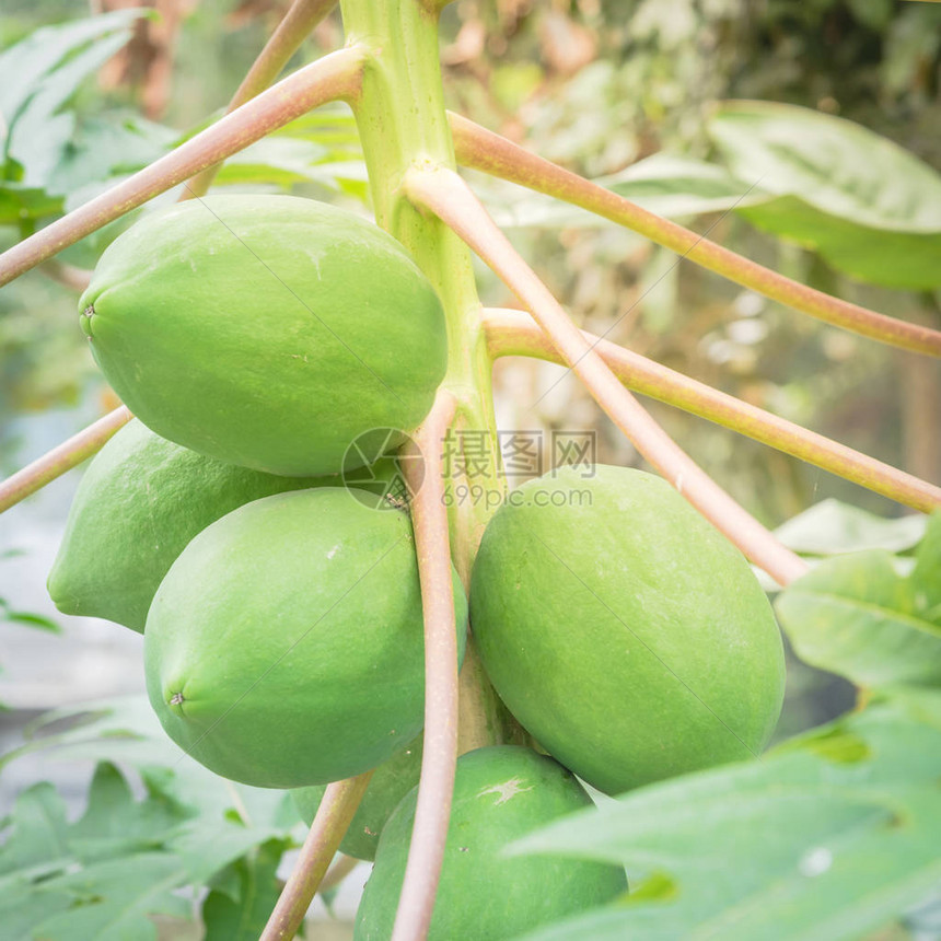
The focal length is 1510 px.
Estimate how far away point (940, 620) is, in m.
0.529
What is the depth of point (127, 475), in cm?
73.9
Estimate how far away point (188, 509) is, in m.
0.730
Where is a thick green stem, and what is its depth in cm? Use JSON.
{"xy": [599, 371], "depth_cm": 64.5}
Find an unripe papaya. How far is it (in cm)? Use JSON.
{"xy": [266, 329], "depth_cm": 65.3}
